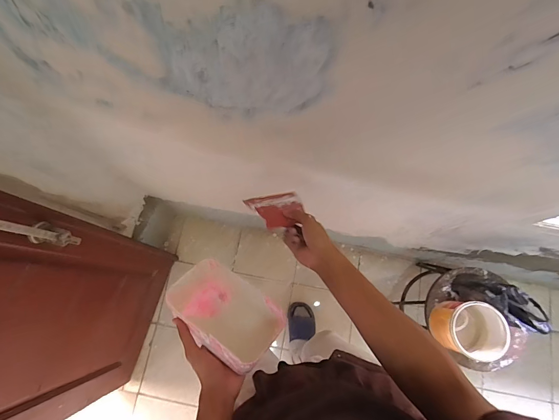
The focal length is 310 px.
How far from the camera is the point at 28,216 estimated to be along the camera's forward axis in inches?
25.47

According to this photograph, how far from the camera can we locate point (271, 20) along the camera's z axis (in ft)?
1.152

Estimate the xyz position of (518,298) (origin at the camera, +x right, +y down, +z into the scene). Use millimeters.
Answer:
(712, 265, 932)

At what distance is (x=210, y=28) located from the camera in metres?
0.382

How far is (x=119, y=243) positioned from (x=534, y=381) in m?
1.788

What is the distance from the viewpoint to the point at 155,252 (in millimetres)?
1334

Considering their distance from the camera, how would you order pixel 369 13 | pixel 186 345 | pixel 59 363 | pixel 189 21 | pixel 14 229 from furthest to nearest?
pixel 59 363 > pixel 14 229 > pixel 186 345 > pixel 189 21 > pixel 369 13

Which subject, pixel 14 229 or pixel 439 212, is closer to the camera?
pixel 14 229

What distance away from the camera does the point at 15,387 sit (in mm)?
751

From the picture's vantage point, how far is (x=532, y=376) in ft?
4.454

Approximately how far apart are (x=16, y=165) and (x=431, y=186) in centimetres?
98.9

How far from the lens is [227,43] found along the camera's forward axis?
40.2 cm

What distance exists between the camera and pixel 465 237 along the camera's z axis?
3.412ft

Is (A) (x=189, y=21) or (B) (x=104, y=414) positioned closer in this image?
(A) (x=189, y=21)

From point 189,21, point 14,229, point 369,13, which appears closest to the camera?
point 369,13

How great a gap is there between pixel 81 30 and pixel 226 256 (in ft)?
4.051

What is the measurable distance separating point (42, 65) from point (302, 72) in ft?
1.506

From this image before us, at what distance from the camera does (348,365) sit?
1.650 ft

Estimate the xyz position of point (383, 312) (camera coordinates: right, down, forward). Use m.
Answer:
(0.156, 0.154, 0.469)

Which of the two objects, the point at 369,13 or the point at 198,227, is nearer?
the point at 369,13

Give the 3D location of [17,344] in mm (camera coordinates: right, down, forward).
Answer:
(-615, 316, 734)

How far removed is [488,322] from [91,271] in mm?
1187

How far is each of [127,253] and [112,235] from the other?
0.136m
